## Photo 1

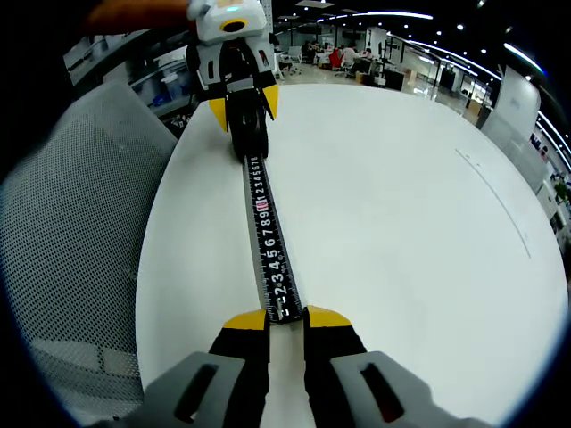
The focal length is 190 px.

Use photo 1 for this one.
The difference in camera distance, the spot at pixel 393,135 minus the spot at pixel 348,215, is 4.1 inches.
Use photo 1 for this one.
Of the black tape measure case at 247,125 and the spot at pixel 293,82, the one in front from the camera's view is the black tape measure case at 247,125.
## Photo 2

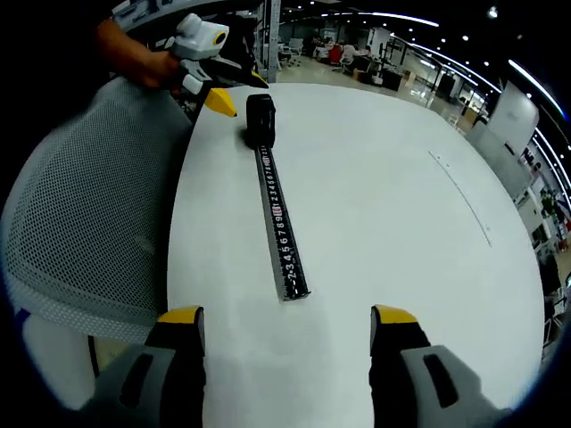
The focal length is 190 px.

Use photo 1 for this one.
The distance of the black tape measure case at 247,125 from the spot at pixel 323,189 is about 4.5 inches.
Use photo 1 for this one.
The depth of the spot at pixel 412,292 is 5.0 inches.
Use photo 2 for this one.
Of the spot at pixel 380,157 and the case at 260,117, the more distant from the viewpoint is the spot at pixel 380,157.
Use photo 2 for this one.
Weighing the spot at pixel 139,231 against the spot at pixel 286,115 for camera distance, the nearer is the spot at pixel 139,231.
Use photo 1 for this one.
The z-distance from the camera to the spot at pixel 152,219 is 7.2 inches.
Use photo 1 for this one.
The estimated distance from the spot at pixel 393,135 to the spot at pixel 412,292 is 10.9 inches.
